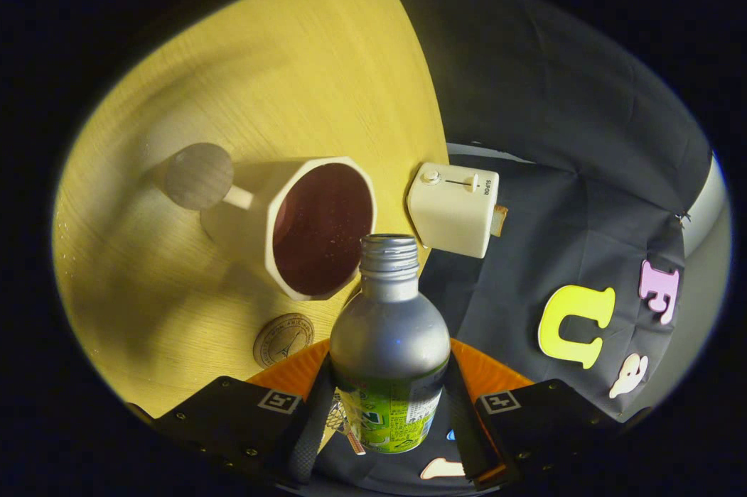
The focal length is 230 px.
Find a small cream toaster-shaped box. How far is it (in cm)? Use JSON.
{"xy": [453, 190], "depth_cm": 37.1}
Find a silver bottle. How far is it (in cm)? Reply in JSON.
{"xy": [390, 332], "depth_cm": 9.5}
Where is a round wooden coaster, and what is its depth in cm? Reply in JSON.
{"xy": [286, 334], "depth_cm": 22.2}
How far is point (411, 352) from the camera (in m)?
0.093
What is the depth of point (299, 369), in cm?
9.7
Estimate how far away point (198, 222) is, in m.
0.123
